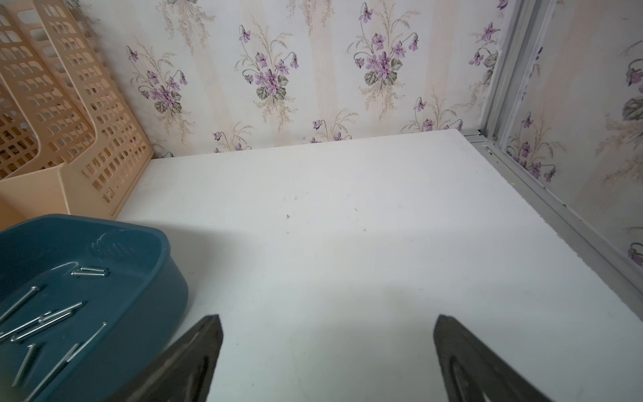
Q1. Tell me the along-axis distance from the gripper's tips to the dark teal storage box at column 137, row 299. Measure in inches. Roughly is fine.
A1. 2 in

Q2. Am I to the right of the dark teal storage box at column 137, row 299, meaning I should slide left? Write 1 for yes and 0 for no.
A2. 1

